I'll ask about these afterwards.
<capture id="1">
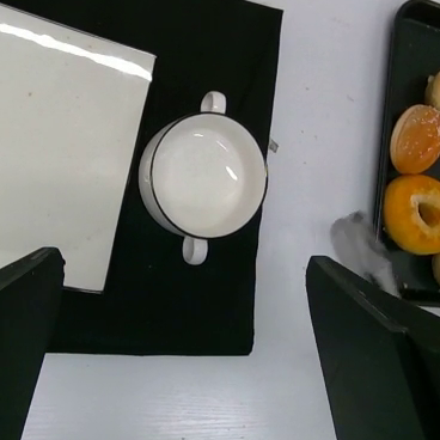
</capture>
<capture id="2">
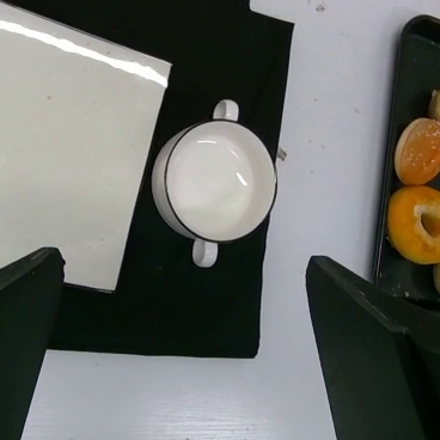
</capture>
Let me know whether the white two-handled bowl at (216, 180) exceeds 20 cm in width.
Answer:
Nope.
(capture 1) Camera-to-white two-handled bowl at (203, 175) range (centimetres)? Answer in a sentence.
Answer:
The depth at the white two-handled bowl at (203, 175) is 42.7 cm.
